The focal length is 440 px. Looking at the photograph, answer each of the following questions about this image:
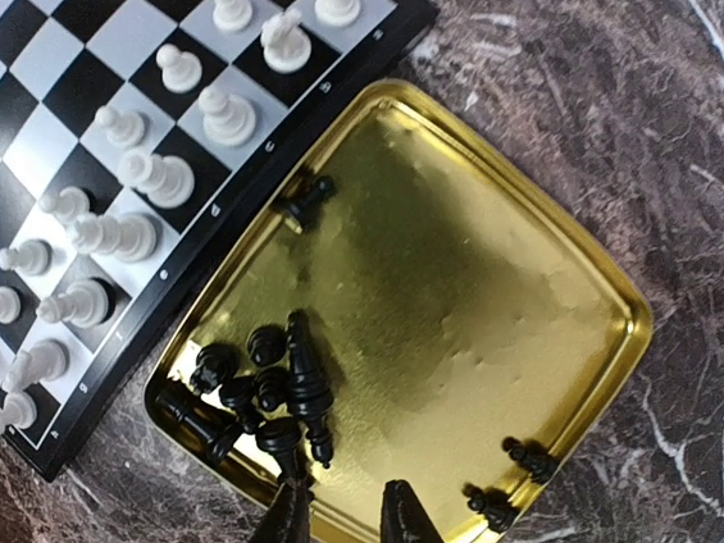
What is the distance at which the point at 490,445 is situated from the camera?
187 millimetres

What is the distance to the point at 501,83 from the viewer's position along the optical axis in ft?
0.594

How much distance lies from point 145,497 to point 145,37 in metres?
0.210

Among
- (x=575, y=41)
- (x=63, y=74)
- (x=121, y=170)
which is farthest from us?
(x=575, y=41)

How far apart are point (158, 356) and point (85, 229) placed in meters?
0.078

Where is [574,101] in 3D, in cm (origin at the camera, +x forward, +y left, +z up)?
(18.4, -10.3, 8.1)

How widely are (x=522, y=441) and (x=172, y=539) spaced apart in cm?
18.0

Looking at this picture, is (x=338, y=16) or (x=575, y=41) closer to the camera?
(x=338, y=16)

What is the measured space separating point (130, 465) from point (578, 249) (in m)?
0.233

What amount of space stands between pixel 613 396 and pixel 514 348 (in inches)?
2.19

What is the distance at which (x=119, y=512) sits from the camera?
175mm

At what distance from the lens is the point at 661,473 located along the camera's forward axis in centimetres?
20.1

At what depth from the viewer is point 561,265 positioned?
0.609ft

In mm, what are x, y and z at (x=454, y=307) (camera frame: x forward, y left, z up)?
(182, -39, -15)

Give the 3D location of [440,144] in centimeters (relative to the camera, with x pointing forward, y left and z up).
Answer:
(17.7, -3.3, 5.3)

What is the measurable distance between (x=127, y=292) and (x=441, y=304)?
128 mm

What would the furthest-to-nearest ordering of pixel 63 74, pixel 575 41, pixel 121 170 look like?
1. pixel 575 41
2. pixel 63 74
3. pixel 121 170

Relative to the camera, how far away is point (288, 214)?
16.2cm

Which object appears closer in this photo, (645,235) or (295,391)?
(295,391)

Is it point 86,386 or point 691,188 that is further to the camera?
point 691,188

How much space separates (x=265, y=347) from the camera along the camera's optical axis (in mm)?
168

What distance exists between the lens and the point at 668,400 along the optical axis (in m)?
0.198

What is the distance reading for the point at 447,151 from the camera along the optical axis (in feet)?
0.584
